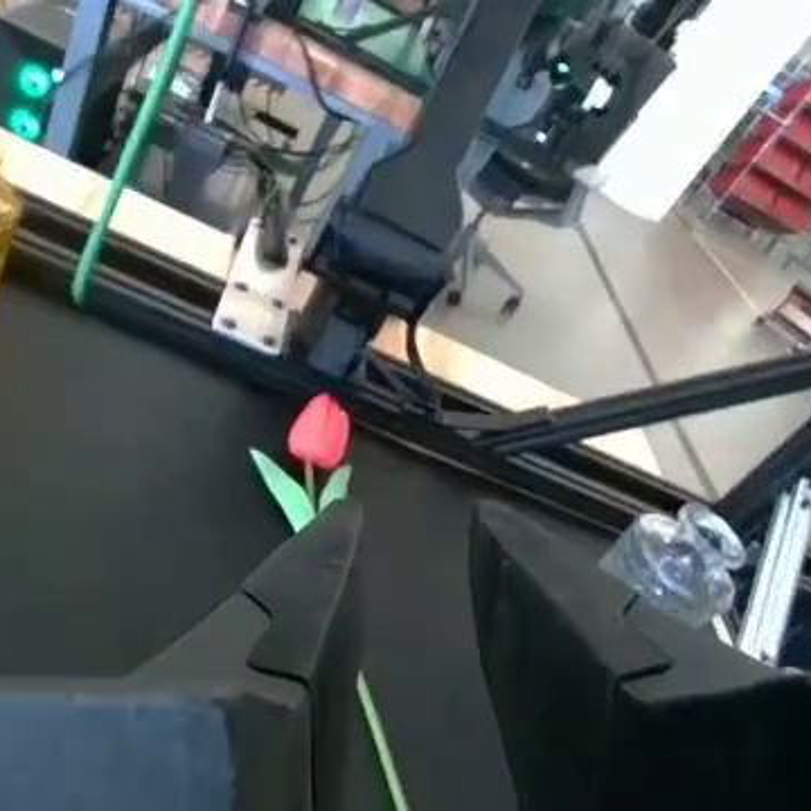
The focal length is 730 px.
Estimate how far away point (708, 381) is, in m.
0.515
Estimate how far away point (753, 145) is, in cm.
507.4
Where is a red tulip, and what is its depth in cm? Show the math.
Position in the image: (321, 429)
Opposite edges: (312, 463), (329, 395)
Span in pixels = √((329 − 312)² + (463 − 395)²) = 70 px
True span ≈ 4.5 cm
Distance from the camera = focal length × true span ÷ span in pixels = 730 × 4.5 ÷ 70 = 46.9 cm
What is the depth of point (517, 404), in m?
0.651
